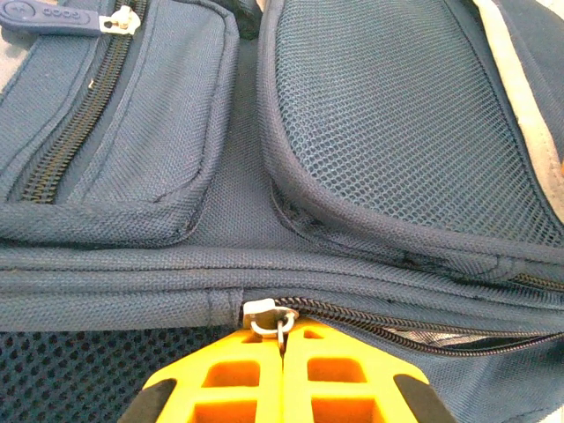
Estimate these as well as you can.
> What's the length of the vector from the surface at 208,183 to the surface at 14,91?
~2.6 inches
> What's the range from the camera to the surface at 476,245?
~3.9 inches
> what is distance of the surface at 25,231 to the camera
~3.1 inches
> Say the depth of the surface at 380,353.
~2.8 inches
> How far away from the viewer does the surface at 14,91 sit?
~4.1 inches
